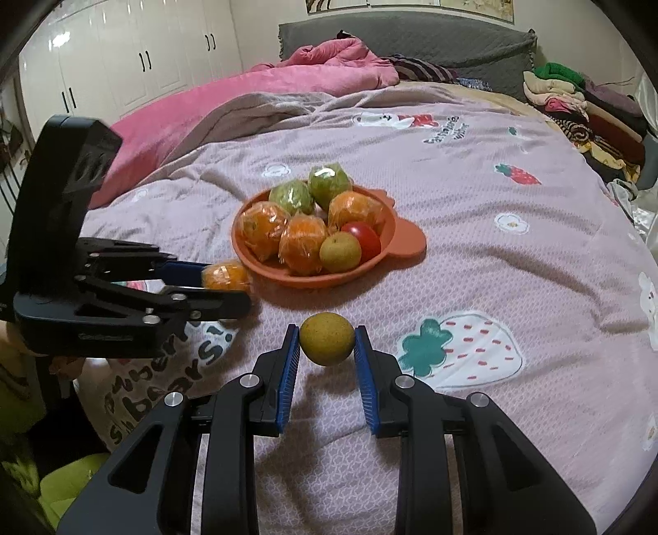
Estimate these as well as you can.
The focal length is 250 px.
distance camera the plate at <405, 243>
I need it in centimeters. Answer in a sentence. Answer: The distance between the lens and the plate at <405, 243> is 16.6 cm.
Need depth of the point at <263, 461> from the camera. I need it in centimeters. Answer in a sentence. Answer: The point at <263, 461> has a depth from the camera of 9.6 cm.
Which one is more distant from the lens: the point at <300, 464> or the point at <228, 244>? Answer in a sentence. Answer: Out of the point at <300, 464> and the point at <228, 244>, the one further from the camera is the point at <228, 244>.
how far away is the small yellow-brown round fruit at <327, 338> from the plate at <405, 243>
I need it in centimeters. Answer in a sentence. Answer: The real-world distance between the plate at <405, 243> and the small yellow-brown round fruit at <327, 338> is approximately 9.2 cm.
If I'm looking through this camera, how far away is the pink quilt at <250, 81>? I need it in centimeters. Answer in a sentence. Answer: The depth of the pink quilt at <250, 81> is 46.7 cm.
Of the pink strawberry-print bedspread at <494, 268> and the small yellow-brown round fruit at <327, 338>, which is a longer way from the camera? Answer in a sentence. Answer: Depth comparison of the pink strawberry-print bedspread at <494, 268> and the small yellow-brown round fruit at <327, 338>: the farther is the pink strawberry-print bedspread.
